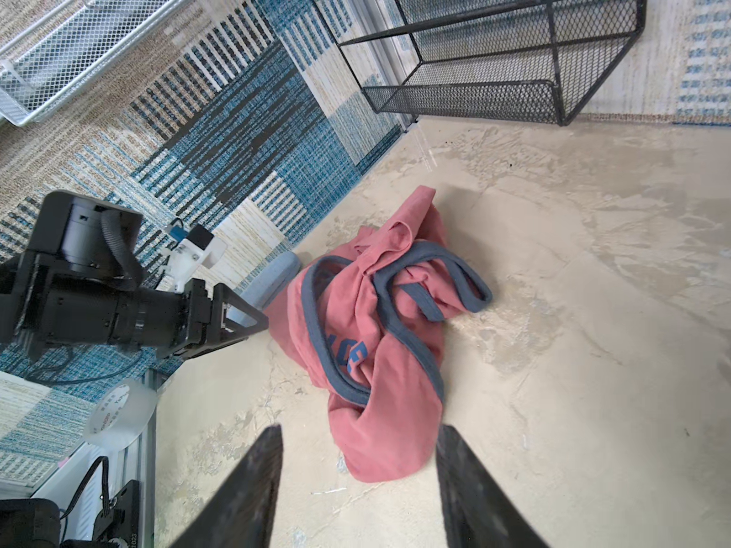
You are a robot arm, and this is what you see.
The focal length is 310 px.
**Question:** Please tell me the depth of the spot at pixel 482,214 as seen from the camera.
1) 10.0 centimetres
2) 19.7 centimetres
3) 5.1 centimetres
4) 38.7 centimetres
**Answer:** 4

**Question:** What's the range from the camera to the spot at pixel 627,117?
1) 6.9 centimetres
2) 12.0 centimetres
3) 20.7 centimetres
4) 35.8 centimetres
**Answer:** 4

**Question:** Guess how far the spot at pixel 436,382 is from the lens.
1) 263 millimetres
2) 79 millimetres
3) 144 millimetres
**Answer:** 1

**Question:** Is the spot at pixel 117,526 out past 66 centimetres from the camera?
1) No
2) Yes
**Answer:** 1

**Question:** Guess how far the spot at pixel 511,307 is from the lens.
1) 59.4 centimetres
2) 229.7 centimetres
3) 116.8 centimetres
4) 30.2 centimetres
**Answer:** 4

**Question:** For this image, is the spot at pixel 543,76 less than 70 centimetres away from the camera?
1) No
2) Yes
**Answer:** 2

